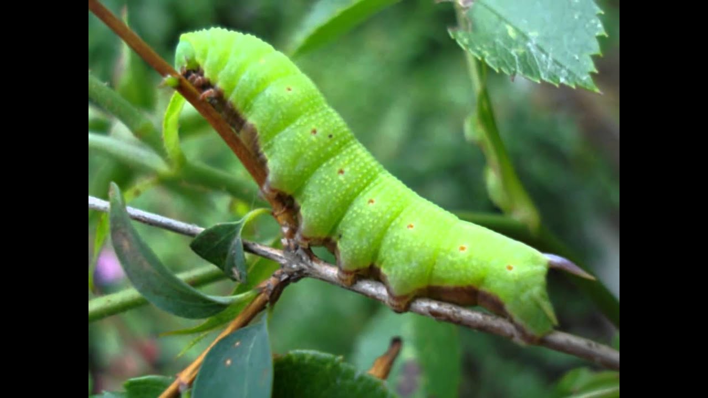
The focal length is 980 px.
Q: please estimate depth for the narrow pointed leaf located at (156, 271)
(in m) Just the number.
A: 0.086
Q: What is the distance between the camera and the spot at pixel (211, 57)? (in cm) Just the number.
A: 10.8
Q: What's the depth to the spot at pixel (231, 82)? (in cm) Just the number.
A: 10.7
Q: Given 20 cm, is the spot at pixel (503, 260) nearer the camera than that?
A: yes
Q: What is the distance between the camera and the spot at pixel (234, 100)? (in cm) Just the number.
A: 10.7
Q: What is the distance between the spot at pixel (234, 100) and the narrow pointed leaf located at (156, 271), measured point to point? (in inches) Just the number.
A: 1.1
